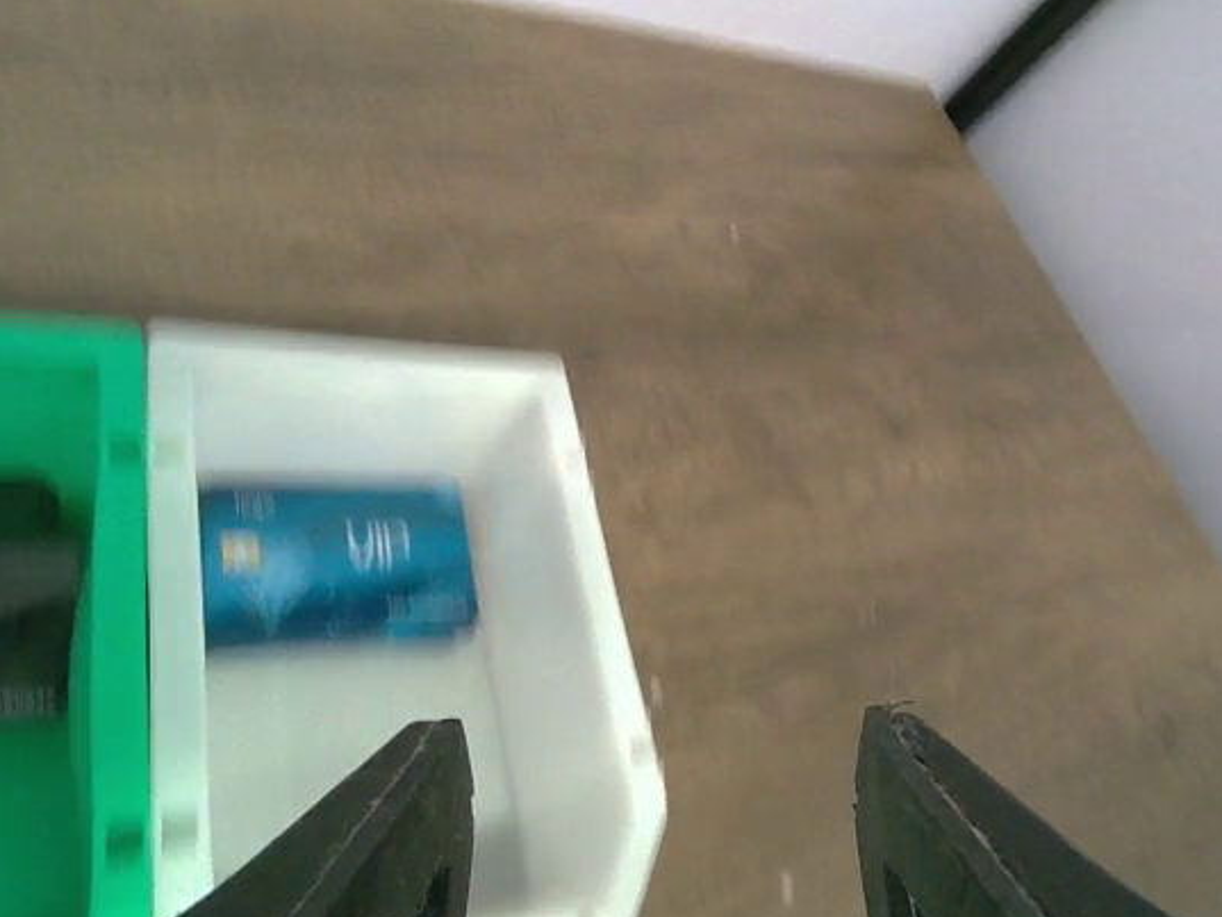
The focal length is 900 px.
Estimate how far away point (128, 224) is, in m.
0.330
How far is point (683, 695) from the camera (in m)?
0.349
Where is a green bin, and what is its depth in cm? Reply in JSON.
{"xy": [37, 806], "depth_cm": 23.4}
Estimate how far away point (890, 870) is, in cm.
8.2
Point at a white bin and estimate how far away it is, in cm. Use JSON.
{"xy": [258, 733], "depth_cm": 26.6}
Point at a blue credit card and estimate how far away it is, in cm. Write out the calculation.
Position in the image: (303, 563)
Endpoints: (335, 489), (342, 637)
Size in the image = sqrt((342 - 335)^2 + (637 - 489)^2) = 148 px
True size: about 5.0 cm
Distance = focal length * true size / size in the image = 900 * 5.0 / 148 = 30.4 cm
